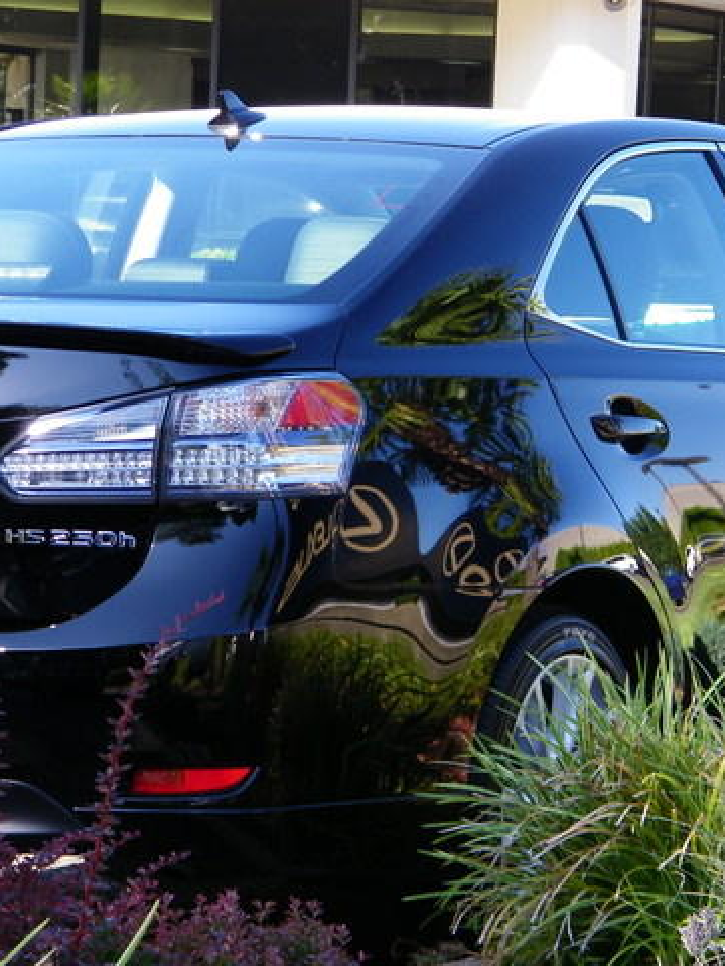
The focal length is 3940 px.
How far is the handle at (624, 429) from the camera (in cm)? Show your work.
Edges: (592, 427), (668, 432)
True span: about 12.6 cm
Span in pixels = sqrt((668 - 592)^2 + (432 - 427)^2) = 76 px
Depth = focal length * true span / span in pixels = 3940 * 12.6 / 76 = 653.2 cm
